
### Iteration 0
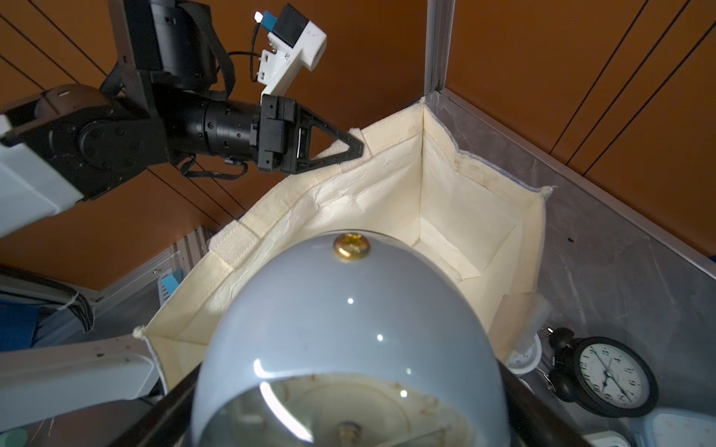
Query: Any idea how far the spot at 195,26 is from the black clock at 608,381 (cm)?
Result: 57.7 centimeters.
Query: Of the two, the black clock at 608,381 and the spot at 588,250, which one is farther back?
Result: The spot at 588,250.
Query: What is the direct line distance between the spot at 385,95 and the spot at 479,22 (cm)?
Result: 24.4 centimeters.
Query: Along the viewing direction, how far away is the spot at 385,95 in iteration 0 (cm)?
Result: 66.8 centimeters.
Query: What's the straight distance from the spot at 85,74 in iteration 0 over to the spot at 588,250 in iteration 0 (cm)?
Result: 82.4 centimeters.

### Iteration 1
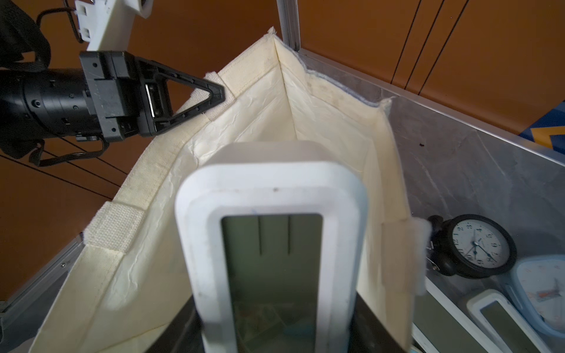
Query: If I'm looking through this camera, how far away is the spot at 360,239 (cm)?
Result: 6.2 centimeters.
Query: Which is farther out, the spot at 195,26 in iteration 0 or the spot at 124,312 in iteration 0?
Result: The spot at 124,312 in iteration 0.
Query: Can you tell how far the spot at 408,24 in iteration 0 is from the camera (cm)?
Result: 57.7 centimeters.

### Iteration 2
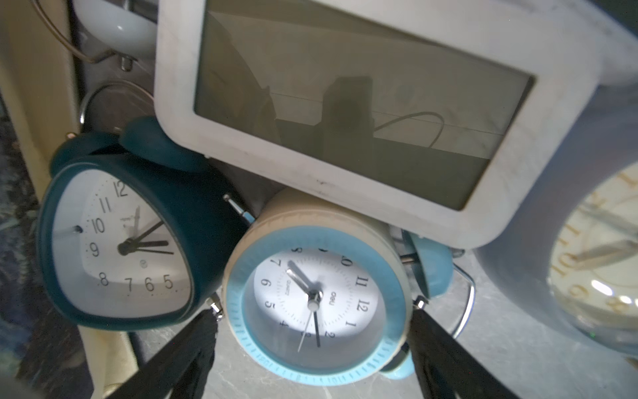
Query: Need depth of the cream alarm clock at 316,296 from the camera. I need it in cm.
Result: 10.2 centimeters.
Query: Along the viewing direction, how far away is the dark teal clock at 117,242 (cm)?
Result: 11.1 centimeters.
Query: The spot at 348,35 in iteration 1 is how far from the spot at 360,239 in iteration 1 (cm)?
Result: 63.2 centimeters.

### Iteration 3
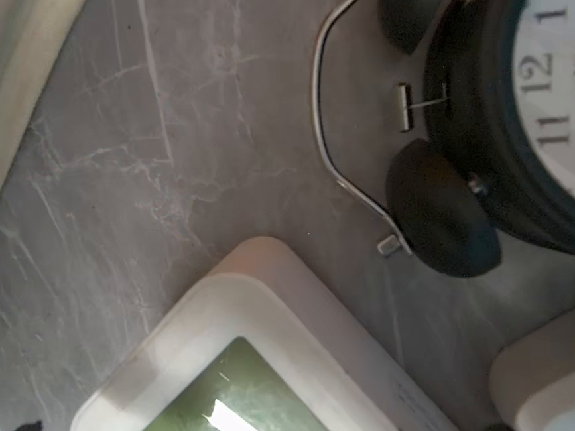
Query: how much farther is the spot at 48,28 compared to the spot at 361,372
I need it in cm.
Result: 3.3 centimeters.
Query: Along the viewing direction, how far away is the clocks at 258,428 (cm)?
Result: 10.8 centimeters.
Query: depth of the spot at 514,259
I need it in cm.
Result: 14.1 centimeters.
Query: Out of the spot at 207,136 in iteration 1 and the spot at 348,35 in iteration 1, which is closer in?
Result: The spot at 207,136 in iteration 1.
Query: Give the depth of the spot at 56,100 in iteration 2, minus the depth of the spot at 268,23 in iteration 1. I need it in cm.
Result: -46.4 centimeters.
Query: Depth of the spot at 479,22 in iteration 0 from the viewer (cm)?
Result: 53.9 centimeters.
